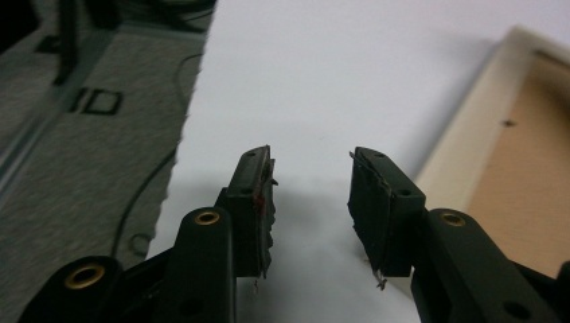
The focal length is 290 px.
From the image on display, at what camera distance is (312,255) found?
12.6 centimetres

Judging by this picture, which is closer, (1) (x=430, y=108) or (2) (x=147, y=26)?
(1) (x=430, y=108)

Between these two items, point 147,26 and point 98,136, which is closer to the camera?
point 98,136

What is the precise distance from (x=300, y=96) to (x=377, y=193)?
11.6 centimetres

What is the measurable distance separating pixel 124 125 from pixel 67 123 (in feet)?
0.554

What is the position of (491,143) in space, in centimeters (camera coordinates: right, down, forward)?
(13.3, -1.2, 18.6)

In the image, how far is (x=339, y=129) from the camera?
17.2 centimetres

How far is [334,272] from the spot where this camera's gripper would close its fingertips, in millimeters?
42

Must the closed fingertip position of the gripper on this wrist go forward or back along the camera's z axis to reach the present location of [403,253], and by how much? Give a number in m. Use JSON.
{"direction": "back", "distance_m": 0.038}

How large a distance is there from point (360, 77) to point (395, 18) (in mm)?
106

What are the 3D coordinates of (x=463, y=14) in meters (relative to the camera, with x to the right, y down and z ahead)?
(0.181, -0.150, 0.294)

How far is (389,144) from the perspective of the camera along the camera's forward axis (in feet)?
0.562

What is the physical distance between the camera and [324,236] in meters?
0.132

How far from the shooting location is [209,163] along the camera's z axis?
5.71 inches

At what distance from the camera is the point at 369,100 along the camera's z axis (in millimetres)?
193

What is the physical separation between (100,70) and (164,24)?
38.4cm

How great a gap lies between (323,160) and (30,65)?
1.330 meters

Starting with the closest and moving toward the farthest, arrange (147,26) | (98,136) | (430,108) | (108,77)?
(430,108) → (98,136) → (108,77) → (147,26)

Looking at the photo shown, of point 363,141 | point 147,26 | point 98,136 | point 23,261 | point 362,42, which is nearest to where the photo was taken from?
point 363,141

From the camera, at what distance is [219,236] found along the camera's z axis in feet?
0.208

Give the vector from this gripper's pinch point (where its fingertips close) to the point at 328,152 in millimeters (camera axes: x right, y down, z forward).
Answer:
(14, -12, 47)

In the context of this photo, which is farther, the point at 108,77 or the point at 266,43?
the point at 108,77

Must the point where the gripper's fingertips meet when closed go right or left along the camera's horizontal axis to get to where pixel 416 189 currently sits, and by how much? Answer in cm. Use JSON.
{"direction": "right", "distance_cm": 2.4}

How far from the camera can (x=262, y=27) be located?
0.224 meters

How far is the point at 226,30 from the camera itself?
0.215m

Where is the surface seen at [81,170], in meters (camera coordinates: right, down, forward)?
(-0.586, 0.024, 0.832)

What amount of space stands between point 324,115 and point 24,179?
0.965 metres
